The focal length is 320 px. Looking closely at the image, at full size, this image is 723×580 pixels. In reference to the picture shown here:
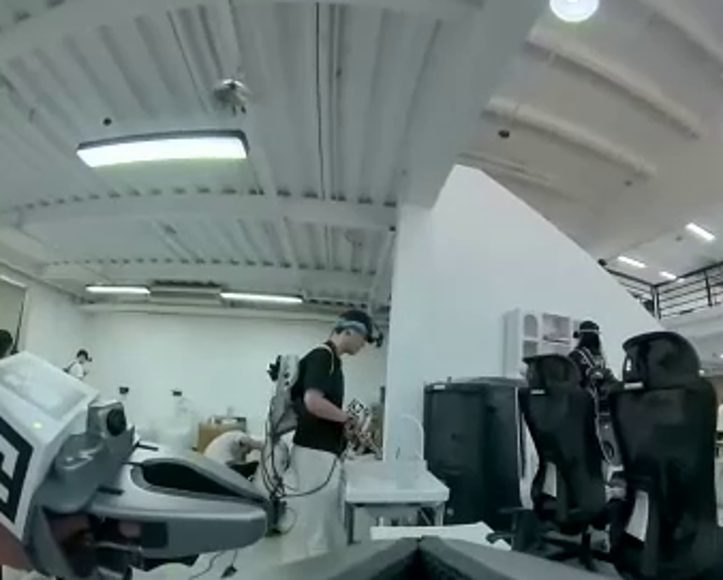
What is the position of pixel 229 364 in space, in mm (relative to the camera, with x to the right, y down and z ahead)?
(-2168, 1134, 5103)

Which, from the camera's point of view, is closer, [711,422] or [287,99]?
[711,422]

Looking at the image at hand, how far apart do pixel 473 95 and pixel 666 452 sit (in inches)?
64.62

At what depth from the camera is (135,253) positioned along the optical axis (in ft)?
13.71

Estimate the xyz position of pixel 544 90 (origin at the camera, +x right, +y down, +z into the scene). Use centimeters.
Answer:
(269.3, -333.7, 449.8)

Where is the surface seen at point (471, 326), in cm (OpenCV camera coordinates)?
(100.2, 30.9, 282.9)

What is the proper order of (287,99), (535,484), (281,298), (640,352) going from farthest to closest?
(281,298)
(287,99)
(535,484)
(640,352)

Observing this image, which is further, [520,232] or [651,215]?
[651,215]

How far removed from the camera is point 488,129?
17.483 ft

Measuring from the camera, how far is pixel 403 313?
88.42 inches

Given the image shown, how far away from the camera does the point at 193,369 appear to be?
5.04 metres

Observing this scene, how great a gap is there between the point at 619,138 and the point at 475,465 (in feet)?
20.94

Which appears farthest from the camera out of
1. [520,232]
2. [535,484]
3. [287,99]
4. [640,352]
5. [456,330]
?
[520,232]

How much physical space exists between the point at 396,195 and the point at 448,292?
954 millimetres

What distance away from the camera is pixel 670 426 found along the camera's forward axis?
606 mm

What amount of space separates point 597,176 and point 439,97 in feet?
19.17

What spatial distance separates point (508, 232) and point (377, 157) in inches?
66.67

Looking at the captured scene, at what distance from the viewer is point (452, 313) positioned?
2.84 meters

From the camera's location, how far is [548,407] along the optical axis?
47.31 inches

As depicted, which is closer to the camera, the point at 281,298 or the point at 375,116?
the point at 375,116

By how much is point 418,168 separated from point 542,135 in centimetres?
453.7

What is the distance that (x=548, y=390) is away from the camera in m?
1.19

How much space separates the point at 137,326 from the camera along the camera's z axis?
16.856ft
